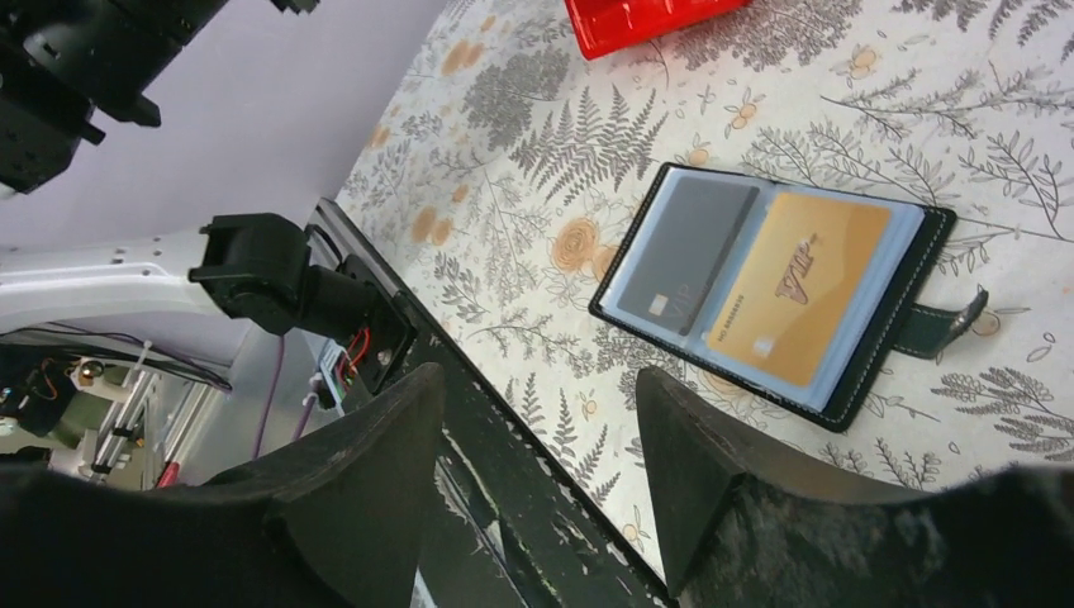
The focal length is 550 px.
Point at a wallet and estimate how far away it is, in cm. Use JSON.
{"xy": [766, 275], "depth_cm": 26.0}
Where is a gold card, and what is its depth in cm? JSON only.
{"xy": [818, 237], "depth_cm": 24.9}
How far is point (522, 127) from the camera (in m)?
0.473
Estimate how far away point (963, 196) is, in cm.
22.4
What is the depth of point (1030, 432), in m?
0.186
